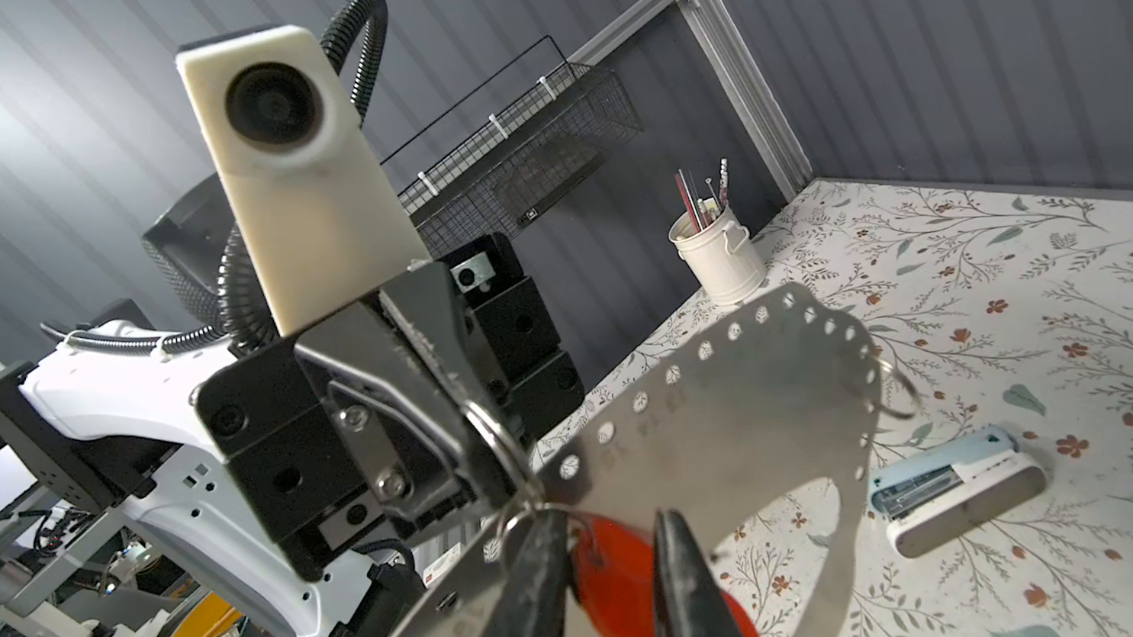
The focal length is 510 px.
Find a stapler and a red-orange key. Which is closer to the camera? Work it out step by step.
Stapler: pixel (969, 479), depth ≈ 34.1 cm
Red-orange key: pixel (613, 552), depth ≈ 9.4 cm
Depths: 9.4 < 34.1
Answer: red-orange key
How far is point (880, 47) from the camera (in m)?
0.621
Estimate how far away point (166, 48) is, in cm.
61.7
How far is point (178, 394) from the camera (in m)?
0.306
